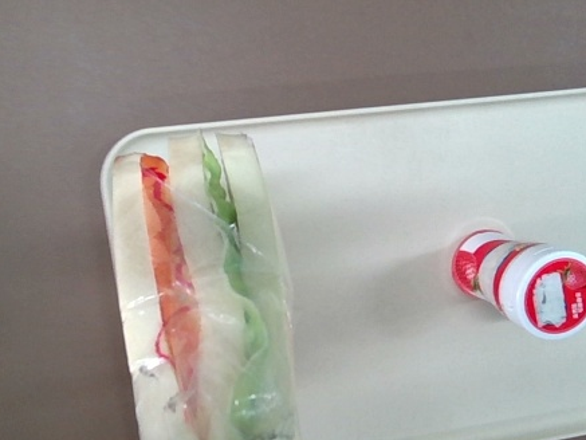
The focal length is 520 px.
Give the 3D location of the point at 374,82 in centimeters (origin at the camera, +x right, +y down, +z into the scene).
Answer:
(5.3, -9.0, 35.1)

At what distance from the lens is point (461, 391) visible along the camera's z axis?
1.300 ft

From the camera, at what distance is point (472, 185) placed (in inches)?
14.69

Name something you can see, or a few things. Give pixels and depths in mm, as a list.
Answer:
- tray (405, 384): 385 mm
- cup (530, 289): 302 mm
- sandwich (209, 345): 125 mm

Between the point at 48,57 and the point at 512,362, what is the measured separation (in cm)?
38.9

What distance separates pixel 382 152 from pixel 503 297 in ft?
0.392

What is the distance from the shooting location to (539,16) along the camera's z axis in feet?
1.212

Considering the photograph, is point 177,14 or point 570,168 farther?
point 570,168

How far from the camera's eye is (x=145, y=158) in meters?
0.158

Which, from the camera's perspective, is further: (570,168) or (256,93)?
(570,168)

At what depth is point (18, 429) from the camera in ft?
1.094

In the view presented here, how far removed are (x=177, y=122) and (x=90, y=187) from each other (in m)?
0.069

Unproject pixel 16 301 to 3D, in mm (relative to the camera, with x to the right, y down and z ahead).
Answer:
(-179, 53, 323)

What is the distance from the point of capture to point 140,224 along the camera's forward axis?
0.471 ft

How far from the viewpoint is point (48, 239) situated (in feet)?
1.057

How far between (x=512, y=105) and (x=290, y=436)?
0.316 meters

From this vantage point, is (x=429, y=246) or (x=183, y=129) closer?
(x=183, y=129)

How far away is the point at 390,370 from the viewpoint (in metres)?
0.381
